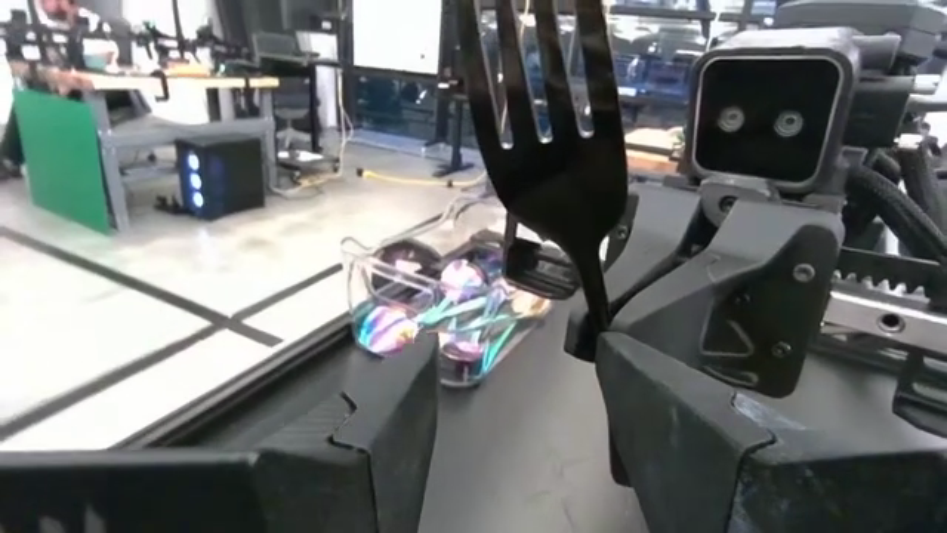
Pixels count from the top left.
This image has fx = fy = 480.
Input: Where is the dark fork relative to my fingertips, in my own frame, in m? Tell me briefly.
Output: I'd say 0.01 m right, 0.04 m up and 0.01 m forward.
